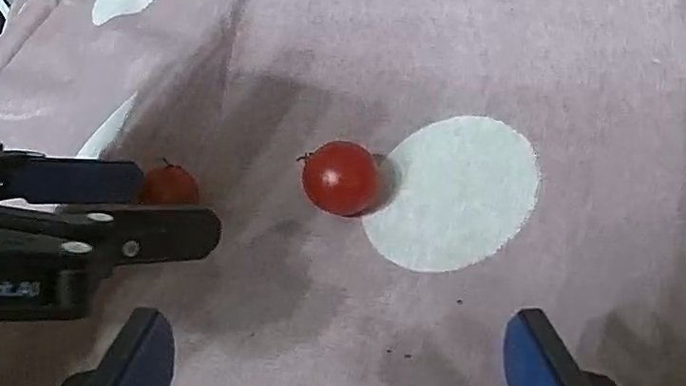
the round red tomato at (x=339, y=176) broader than 1 centimeter
yes

